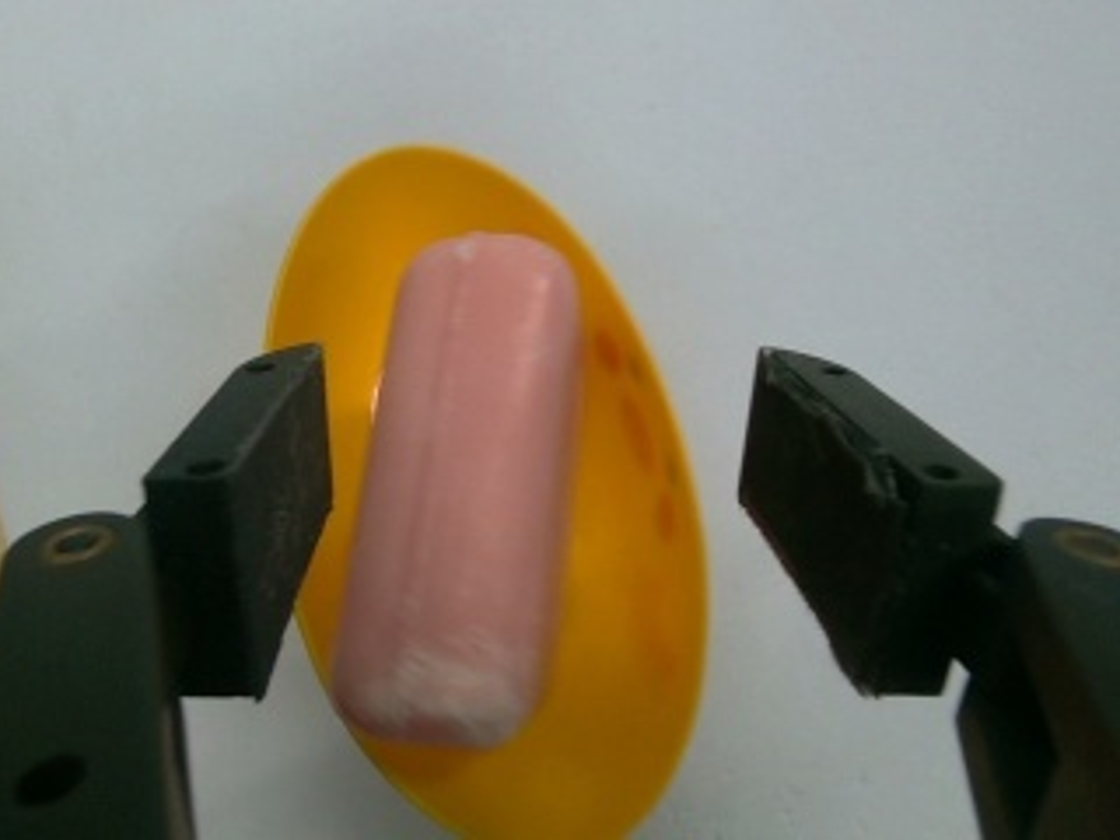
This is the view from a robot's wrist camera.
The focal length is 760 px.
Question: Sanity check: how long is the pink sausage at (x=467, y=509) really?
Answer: It comes to about 0.088 meters.

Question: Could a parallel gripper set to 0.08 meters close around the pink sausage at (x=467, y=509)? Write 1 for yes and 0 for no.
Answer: 1

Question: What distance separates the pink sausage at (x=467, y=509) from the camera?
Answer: I'd estimate 0.125 meters.

